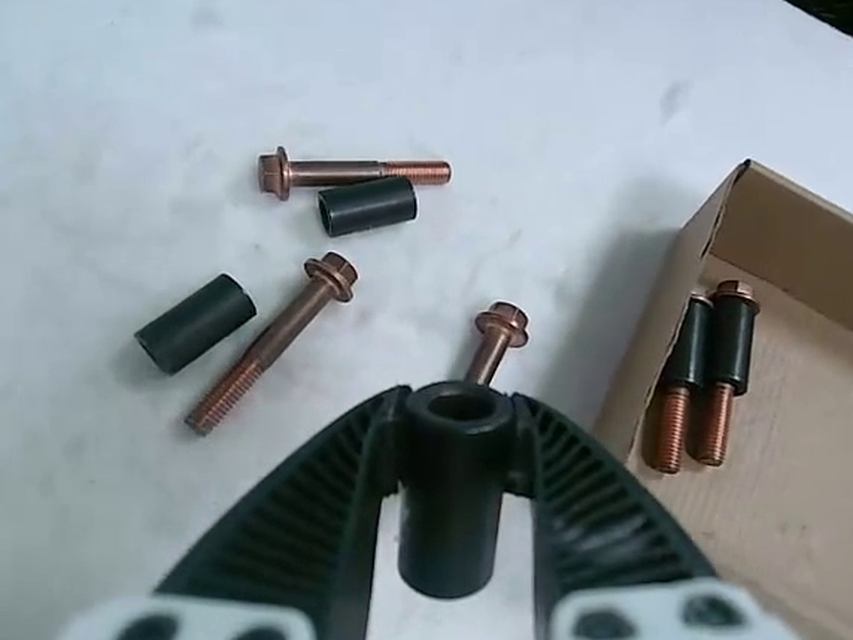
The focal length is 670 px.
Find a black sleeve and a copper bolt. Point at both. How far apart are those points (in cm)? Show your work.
Black sleeve: pixel (449, 499), depth ~ 11.9 cm
Copper bolt: pixel (504, 322), depth ~ 24.3 cm
Offset across the image ~ 3.2 cm
Depth offset = 24.3 - 11.9 = 12.4 cm
Distance = sqrt(offset across the image**2 + depth offset**2) = sqrt(3.2**2 + 12.4**2) = 12.8 cm
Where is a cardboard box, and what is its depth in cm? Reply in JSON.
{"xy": [837, 255], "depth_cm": 26.7}
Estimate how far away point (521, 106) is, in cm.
31.6
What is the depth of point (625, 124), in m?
0.327
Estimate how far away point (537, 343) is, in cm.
25.9
